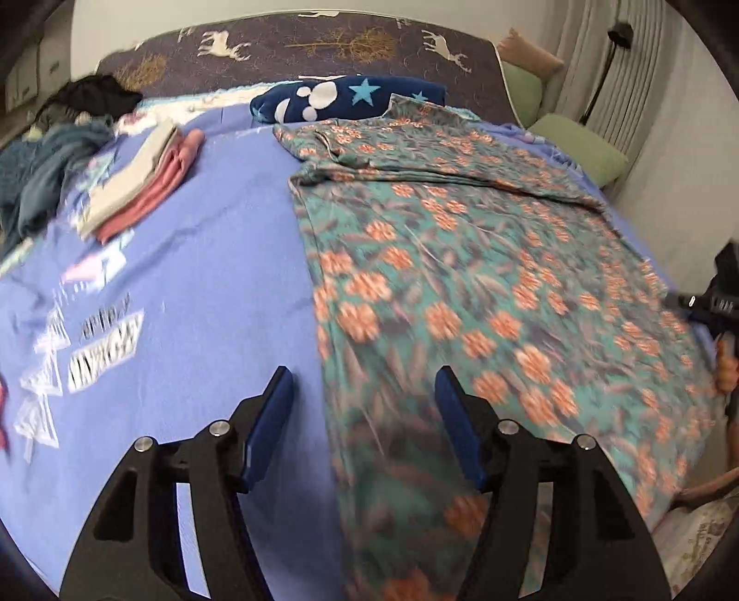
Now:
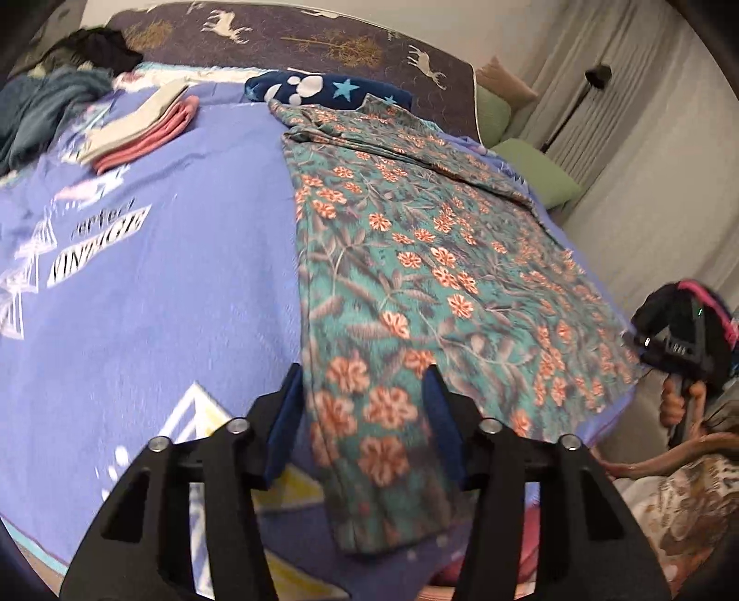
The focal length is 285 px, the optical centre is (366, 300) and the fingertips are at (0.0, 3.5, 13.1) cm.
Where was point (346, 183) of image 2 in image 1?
[387, 252]
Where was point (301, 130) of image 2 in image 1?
[314, 168]
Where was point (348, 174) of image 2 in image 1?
[388, 231]
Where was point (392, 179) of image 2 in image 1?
[449, 224]
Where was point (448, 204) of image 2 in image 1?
[524, 250]
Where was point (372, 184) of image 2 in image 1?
[424, 242]
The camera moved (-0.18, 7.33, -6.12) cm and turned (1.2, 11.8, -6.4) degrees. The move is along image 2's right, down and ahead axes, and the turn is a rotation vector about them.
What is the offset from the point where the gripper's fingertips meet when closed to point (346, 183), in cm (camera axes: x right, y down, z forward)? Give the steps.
In image 1: (387, 252)
Lens distortion: too large to triangulate
Depth ≈ 22.0 cm
Right of the camera ≈ -1.7 cm
Down from the camera ≈ -9.6 cm
From the fingertips = (right, down, depth) - fingertips = (-1.7, -9.6, 22.0) - (0.0, 3.5, 13.1) = (-1.7, -13.1, 8.9) cm
Between the fingers? no
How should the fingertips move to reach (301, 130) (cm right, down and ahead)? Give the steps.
In image 1: (314, 168)
Lens distortion: too large to triangulate
Depth ≈ 26.2 cm
Right of the camera ≈ -7.0 cm
Down from the camera ≈ -18.4 cm
From the fingertips = (right, down, depth) - fingertips = (-7.0, -18.4, 26.2) - (0.0, 3.5, 13.1) = (-7.0, -21.9, 13.1) cm
Between the fingers? no
